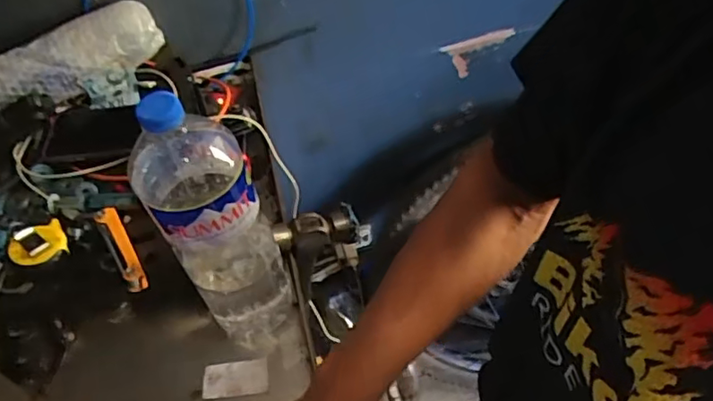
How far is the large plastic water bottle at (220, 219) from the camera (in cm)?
53.5
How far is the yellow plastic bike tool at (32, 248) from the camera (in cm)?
64.2
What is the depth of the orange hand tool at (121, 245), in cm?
63.5
